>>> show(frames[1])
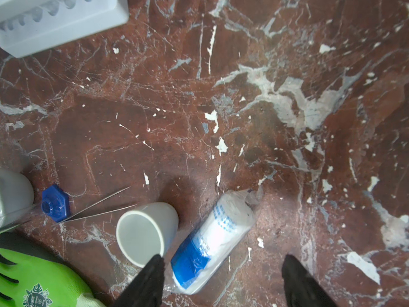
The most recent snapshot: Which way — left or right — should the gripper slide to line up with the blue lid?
Left.

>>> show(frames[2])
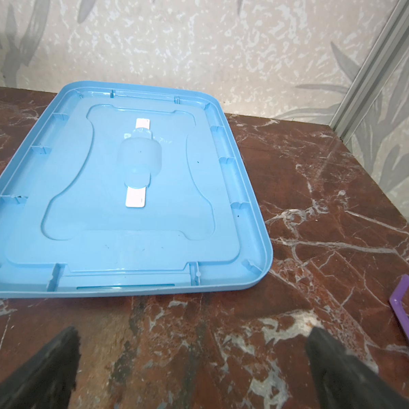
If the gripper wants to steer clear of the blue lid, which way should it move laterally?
Right.

